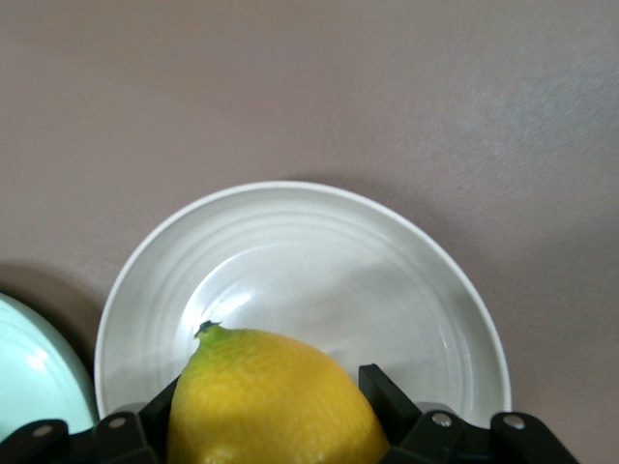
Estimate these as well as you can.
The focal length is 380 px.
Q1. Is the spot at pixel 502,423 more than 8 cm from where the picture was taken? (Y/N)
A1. Y

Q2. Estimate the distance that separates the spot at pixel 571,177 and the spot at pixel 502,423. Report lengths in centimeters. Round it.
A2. roughly 12 cm

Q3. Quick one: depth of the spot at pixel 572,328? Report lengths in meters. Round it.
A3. roughly 0.17 m

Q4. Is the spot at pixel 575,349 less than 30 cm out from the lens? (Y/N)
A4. Y

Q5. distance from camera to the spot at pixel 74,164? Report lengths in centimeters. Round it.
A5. roughly 22 cm

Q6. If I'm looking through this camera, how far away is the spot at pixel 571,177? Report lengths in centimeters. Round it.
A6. roughly 17 cm

